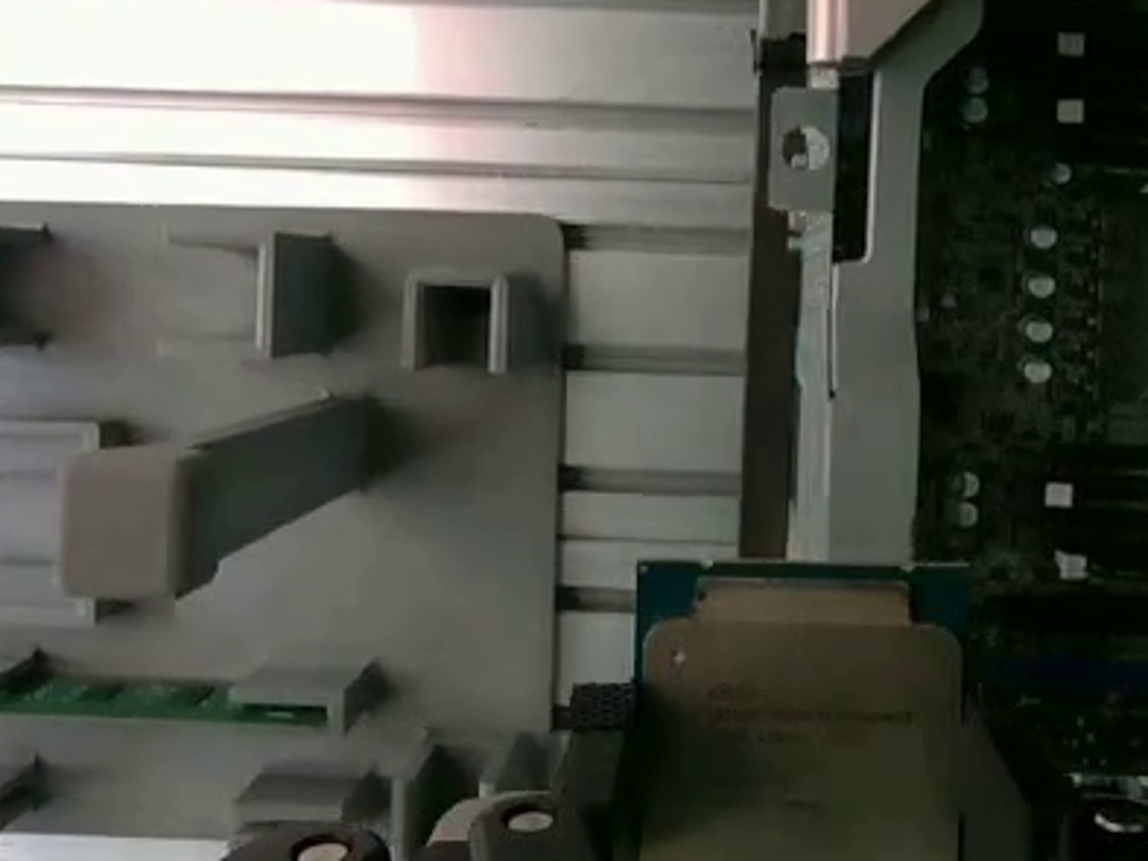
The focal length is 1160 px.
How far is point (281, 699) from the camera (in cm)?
35.3
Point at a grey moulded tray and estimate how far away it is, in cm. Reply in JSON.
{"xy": [232, 453], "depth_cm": 26.9}
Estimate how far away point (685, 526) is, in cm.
38.3
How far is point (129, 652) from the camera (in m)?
0.377
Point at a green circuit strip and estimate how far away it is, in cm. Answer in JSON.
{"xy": [56, 699], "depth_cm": 35.8}
